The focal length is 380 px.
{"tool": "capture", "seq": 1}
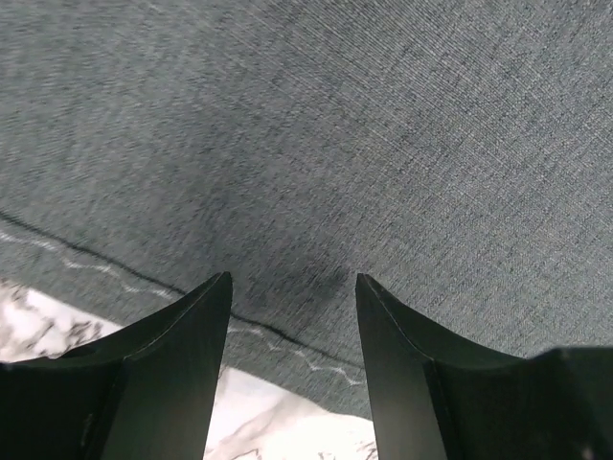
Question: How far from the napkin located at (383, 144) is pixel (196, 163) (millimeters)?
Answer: 72 millimeters

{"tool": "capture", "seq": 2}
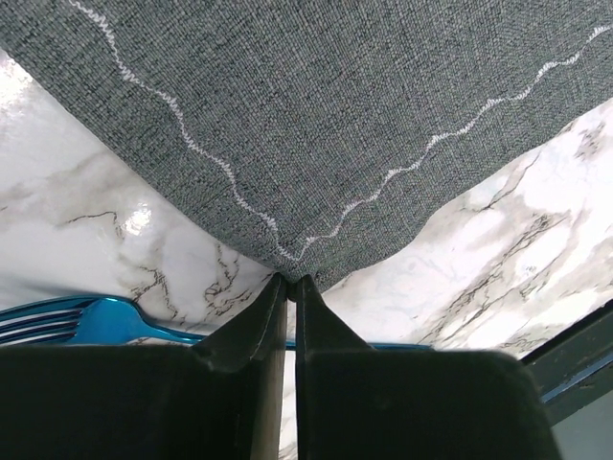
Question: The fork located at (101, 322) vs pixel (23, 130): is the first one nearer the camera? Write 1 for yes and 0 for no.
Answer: 0

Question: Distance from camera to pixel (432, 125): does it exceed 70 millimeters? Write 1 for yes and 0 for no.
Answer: 1

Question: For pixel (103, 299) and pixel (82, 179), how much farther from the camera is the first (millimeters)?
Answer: 23 millimeters

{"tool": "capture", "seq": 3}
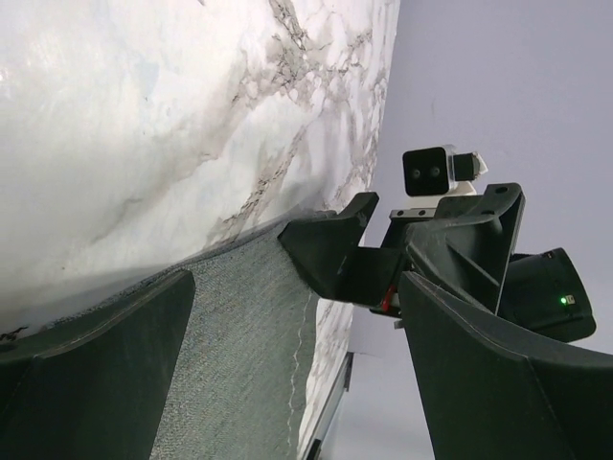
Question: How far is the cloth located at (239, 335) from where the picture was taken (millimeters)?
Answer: 213 millimeters

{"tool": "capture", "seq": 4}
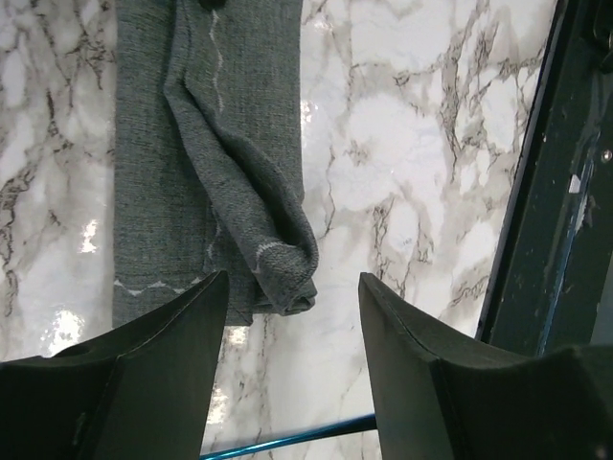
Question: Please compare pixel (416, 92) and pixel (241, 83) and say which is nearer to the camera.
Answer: Pixel (241, 83)

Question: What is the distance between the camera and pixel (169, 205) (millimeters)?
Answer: 184 millimeters

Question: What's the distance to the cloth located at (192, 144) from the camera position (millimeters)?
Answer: 173 millimeters

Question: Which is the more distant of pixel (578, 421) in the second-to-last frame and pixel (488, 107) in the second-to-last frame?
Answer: Pixel (488, 107) in the second-to-last frame

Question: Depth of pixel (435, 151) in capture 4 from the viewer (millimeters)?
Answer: 262 millimeters

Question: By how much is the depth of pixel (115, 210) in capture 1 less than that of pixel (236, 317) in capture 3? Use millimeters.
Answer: 66 millimeters

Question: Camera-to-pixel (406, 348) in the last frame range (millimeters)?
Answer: 82 millimeters

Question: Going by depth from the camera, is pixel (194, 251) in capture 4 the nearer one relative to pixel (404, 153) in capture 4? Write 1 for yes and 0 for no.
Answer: 1

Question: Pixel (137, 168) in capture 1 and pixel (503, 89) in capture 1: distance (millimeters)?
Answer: 144 millimeters

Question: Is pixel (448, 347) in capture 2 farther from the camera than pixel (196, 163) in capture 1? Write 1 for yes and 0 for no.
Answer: 1

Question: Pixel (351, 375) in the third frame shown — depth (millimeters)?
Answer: 778 millimeters

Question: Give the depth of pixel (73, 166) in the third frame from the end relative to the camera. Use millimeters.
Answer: 107 millimeters

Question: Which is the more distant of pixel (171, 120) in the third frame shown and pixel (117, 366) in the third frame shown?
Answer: Pixel (171, 120) in the third frame shown

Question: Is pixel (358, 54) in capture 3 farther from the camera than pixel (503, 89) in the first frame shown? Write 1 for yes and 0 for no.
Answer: 1

